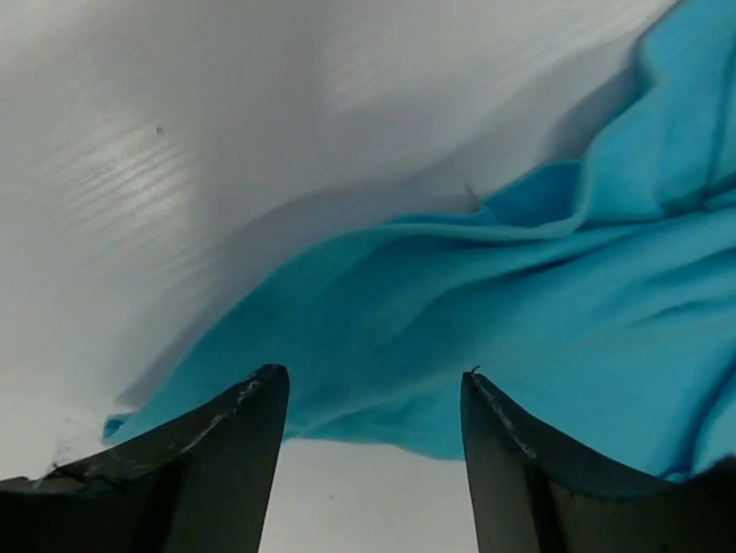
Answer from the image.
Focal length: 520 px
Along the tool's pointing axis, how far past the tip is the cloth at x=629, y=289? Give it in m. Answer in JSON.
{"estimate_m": 0.041}
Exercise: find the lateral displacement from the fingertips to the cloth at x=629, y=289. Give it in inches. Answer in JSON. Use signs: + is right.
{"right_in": 3.4}
